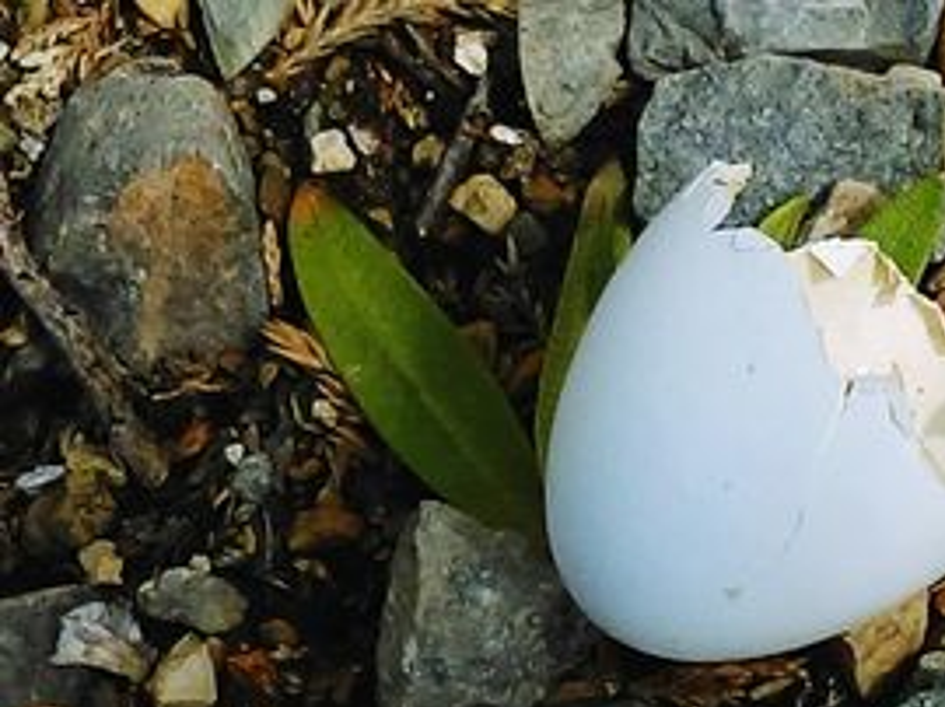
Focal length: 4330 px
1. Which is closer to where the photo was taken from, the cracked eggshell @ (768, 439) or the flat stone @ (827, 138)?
Going with the cracked eggshell.
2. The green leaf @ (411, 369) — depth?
It's 34.2 cm away.
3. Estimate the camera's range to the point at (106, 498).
Approximately 34.5 cm.
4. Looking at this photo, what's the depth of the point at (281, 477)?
34.5 cm.
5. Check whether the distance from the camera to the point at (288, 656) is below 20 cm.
nope
